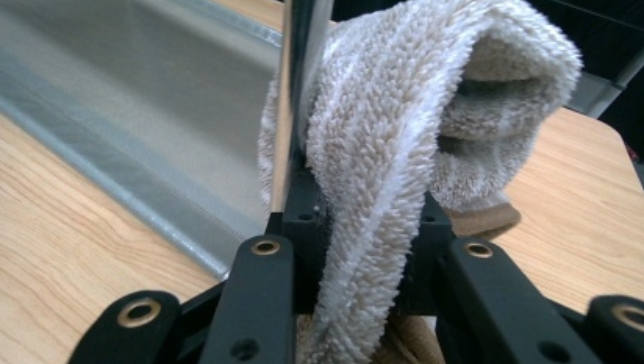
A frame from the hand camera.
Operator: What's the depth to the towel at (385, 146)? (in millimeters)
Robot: 71 millimeters.
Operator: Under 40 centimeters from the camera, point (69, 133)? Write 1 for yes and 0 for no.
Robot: 1
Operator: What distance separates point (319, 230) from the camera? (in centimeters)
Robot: 8.0 centimeters.
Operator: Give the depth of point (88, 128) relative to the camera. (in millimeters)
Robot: 238 millimeters.
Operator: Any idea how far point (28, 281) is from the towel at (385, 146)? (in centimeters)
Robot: 18.4 centimeters.
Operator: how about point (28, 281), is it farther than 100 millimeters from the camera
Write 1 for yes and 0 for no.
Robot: 1
